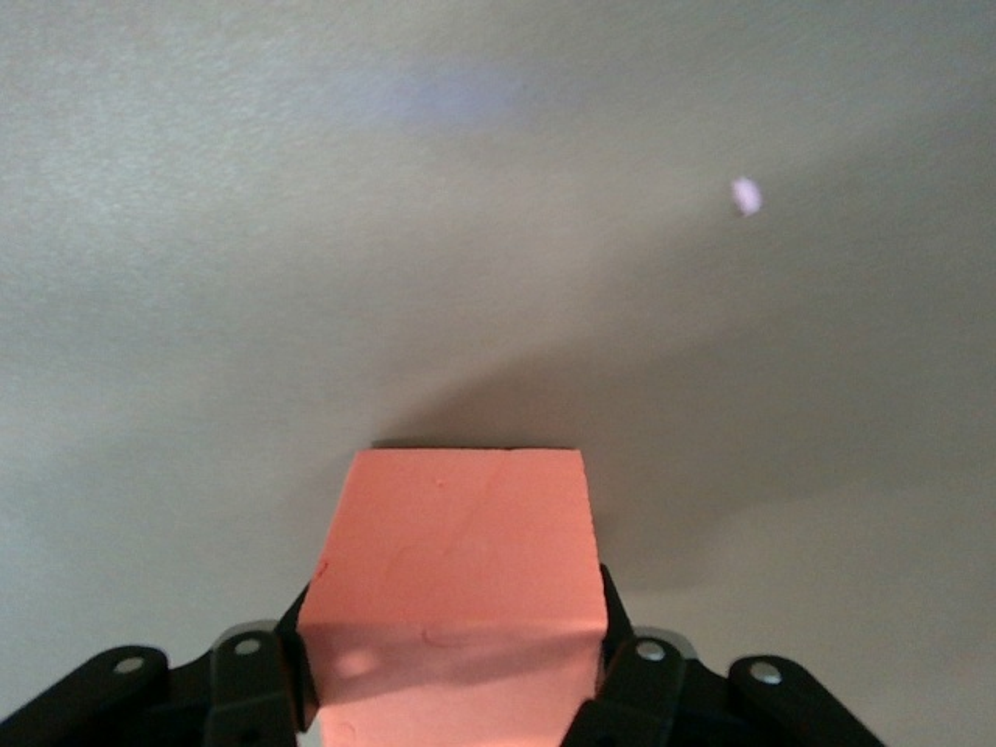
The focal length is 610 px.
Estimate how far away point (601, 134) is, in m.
0.13
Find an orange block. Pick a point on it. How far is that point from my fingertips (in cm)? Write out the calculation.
Where the fingertips would meet: pixel (465, 608), depth ≈ 16.4 cm
Orange block: pixel (452, 626), depth ≈ 11.7 cm
Forward = object depth − fingertip depth = 11.7 − 16.4 = -4.7 cm
Right of the fingertips ≈ 0.0 cm
Down from the fingertips ≈ -1.4 cm
Total distance = √(forward² + right² + down²) = √((-4.7)² + 0.0² + (-1.4)²) = 4.9 cm
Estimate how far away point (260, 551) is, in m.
0.19
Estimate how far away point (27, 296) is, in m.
0.15
